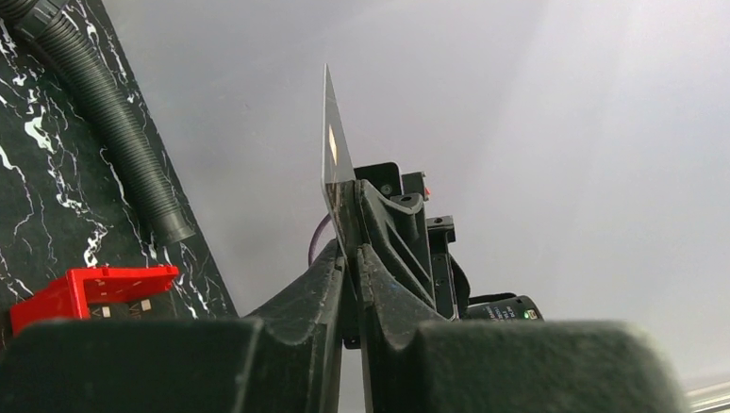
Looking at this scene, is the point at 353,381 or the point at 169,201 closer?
the point at 169,201

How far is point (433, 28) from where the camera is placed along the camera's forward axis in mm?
626

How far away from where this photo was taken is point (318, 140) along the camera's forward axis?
67.5 cm

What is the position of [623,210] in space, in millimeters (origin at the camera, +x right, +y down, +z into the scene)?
(404, 6, 640)

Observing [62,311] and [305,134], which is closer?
[62,311]

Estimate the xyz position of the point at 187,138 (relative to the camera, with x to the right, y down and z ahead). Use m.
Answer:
(-0.306, -0.118, 0.691)

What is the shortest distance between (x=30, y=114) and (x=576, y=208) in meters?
0.738

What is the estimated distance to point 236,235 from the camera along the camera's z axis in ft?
2.337

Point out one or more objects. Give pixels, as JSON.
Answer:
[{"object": "card", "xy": [334, 142]}]

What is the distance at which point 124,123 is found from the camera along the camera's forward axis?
52.1cm

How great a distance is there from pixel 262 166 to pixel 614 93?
1.839 ft

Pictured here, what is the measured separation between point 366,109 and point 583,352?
64.8 centimetres

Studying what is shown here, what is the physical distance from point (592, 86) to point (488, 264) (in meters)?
0.314

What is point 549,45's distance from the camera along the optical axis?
0.607 m

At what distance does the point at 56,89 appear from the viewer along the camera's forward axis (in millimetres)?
477

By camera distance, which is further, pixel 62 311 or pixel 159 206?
pixel 159 206

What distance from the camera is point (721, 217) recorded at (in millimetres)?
630

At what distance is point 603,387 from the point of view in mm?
31
